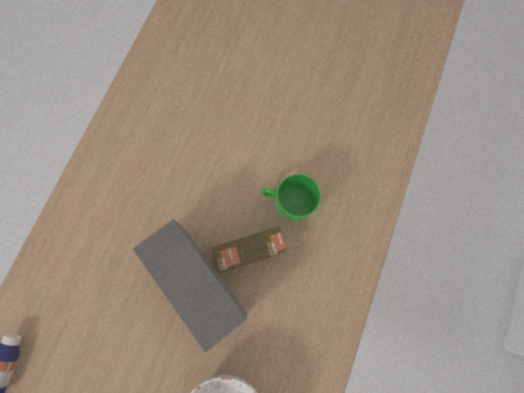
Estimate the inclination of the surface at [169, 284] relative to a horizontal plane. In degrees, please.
0°
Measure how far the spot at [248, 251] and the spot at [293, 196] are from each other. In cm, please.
16 centimetres
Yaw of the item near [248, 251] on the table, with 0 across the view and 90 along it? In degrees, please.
17°
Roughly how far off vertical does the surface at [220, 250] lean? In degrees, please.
90°
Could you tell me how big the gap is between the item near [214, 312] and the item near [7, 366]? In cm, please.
28 centimetres
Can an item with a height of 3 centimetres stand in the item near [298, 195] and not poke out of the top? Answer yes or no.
yes
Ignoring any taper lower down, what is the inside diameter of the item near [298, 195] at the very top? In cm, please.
8 centimetres
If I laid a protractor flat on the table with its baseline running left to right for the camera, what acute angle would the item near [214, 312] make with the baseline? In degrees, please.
52°
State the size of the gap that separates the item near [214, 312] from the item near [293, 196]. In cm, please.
17 centimetres
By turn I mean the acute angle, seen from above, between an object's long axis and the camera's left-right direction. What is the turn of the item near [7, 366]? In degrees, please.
75°
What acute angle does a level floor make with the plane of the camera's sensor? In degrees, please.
13°
